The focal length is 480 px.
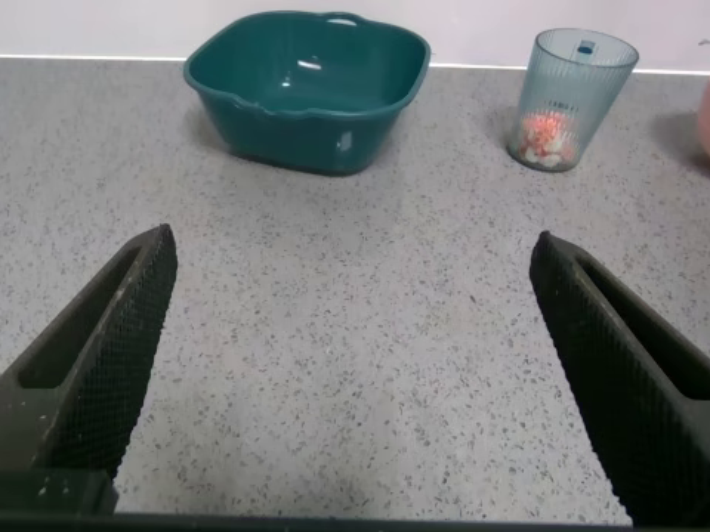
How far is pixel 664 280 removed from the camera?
0.39m

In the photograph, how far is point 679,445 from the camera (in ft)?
0.25

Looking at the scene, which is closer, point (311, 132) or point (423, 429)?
point (423, 429)

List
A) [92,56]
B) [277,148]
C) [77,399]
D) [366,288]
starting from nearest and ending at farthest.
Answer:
[77,399] < [366,288] < [277,148] < [92,56]

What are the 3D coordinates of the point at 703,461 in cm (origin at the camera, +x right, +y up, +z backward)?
(4.9, -2.8, -7.2)

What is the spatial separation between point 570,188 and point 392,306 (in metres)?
0.23

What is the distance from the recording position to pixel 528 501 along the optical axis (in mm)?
260

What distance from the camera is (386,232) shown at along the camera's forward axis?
0.40 metres

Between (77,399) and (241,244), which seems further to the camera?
(241,244)

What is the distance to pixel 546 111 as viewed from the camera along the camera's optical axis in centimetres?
44.2

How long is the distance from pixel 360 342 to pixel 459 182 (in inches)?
8.25

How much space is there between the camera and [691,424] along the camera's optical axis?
0.248 feet

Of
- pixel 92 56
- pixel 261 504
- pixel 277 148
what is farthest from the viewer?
pixel 92 56

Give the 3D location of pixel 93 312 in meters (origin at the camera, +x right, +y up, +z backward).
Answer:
(-0.049, -0.009, -0.085)

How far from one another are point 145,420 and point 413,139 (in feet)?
1.22

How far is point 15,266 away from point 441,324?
0.32 metres

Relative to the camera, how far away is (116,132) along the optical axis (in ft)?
1.56

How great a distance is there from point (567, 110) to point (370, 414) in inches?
12.59

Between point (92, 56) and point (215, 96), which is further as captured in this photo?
point (92, 56)

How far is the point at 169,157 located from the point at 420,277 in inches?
10.65

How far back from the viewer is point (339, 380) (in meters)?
0.30

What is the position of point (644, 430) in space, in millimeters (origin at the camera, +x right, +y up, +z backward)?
(48, -27, -84)

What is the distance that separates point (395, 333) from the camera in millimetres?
329
